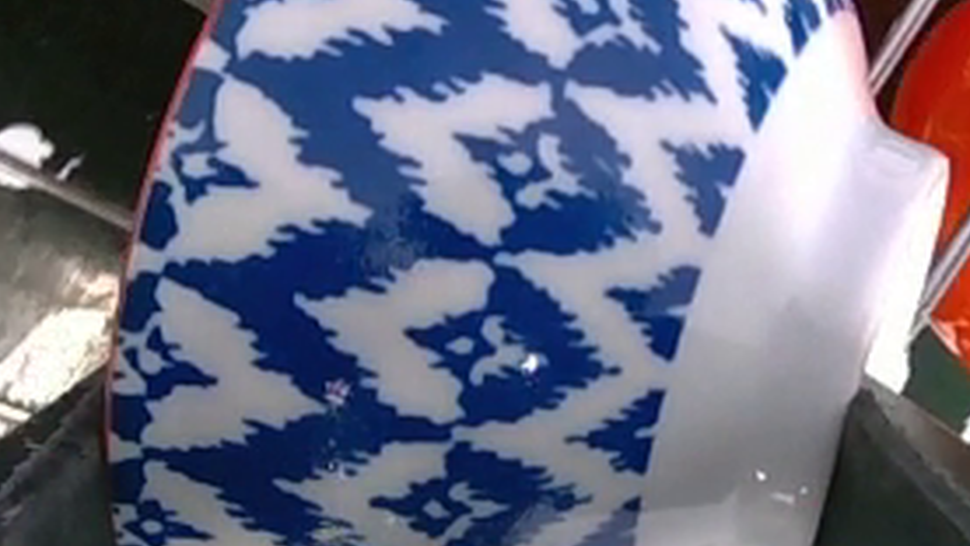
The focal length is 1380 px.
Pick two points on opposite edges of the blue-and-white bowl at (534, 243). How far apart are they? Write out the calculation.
Real size ≈ 6.4 cm
Edge pixels: (175, 102), (839, 411)
Size in pixels = √((839 − 175)² + (411 − 102)²) = 732 px
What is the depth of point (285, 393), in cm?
10.9
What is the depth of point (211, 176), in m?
0.106
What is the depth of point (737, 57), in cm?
11.5
